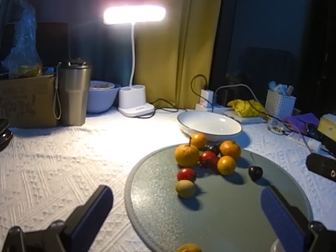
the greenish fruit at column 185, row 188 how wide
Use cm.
2.8cm.
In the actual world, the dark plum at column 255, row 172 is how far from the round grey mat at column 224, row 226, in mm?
126mm.
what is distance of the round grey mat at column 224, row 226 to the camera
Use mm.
204mm.
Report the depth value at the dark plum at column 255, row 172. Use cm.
29.3cm.
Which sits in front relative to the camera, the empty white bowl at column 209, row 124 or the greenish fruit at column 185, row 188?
The greenish fruit.
